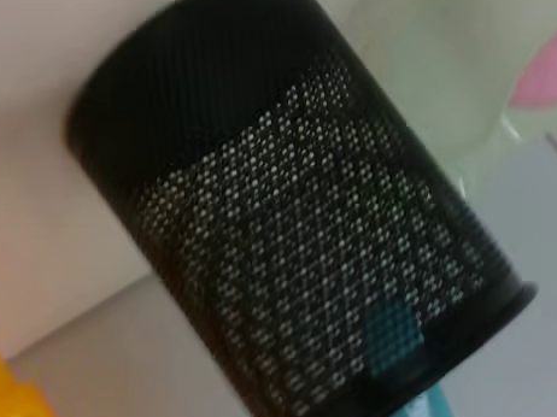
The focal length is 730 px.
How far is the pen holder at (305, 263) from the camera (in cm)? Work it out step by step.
True span ≈ 10.3 cm
Edge pixels: (147, 21), (418, 394)
Span in the image = √((418 - 147)² + (394 - 21)²) = 461 px
Distance = focal length · true span / span in the image = 730 · 10.3 / 461 = 16.3 cm
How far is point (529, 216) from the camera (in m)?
0.427
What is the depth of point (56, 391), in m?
0.349
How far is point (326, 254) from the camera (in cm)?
15.9
